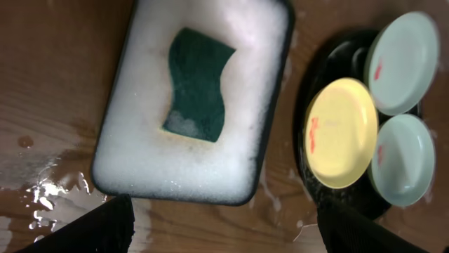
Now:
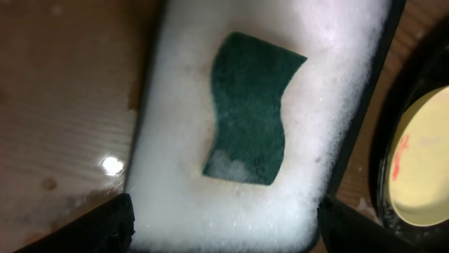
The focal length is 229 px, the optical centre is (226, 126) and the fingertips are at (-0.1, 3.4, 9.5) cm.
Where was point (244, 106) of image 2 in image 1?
[193, 79]
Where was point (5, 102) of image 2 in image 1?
out of view
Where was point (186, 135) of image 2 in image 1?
[150, 99]
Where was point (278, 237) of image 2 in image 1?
[224, 187]
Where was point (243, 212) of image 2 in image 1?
[195, 163]
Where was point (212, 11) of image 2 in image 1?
[169, 12]
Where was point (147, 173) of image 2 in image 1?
[118, 125]
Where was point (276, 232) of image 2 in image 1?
[222, 182]
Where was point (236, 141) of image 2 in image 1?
[188, 105]
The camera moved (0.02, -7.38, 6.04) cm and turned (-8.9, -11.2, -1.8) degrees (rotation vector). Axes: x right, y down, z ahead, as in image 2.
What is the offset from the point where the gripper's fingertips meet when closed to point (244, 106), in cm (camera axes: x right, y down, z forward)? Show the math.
Same point in image 1: (193, 79)
Lens distortion: small
With the camera's turn undone = (193, 79) rotated by (8.9, 11.2, 1.8) degrees = (240, 41)
Disparity in y = 41 - 106 = -65 px
Pixels from centre = 41 - 126 = -85 px
Depth = (focal length * move down - pixels from centre * move ahead) / disparity = (229 * (-7.38) - (-85) * 6.04) / (-65) = (-1690.02 - (-513.4)) / (-65) = -1176.62 / (-65) = 18.1 cm
Right of the camera = (x - centre x) * depth / focal length = (244 - 226) * 18.1 / 229 = 1.4 cm
Down from the camera = (y - centre y) * depth / focal length = (106 - 126) * 18.1 / 229 = -1.6 cm
From the fingertips = (right, down, depth) - fingertips = (1.4, -1.6, 18.1) - (-0.1, 3.4, 9.5) = (1.5, -5.0, 8.6) cm
Between the fingers? no
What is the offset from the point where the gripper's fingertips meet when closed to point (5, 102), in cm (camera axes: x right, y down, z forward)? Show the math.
Same point in image 1: out of view, so can't triangulate
Depth ~ 16.2 cm
Right of the camera ~ -15.8 cm
Down from the camera ~ -1.7 cm
From the fingertips = (right, down, depth) - fingertips = (-15.8, -1.7, 16.2) - (-0.1, 3.4, 9.5) = (-15.7, -5.1, 6.7) cm
Between the fingers? no
